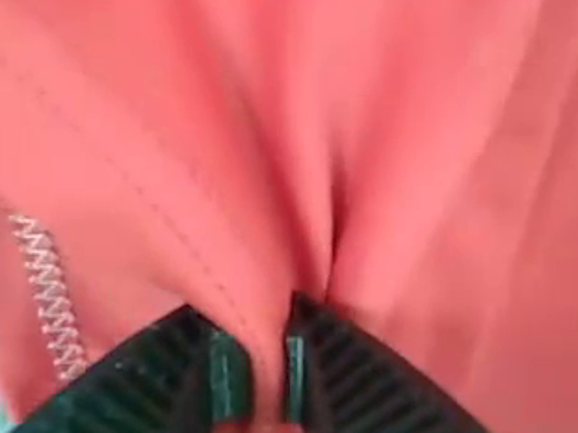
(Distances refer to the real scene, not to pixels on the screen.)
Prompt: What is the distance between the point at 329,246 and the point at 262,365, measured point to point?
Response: About 22mm.

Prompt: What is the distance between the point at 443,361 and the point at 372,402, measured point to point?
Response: About 50mm.

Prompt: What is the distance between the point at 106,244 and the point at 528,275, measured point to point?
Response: About 71mm.

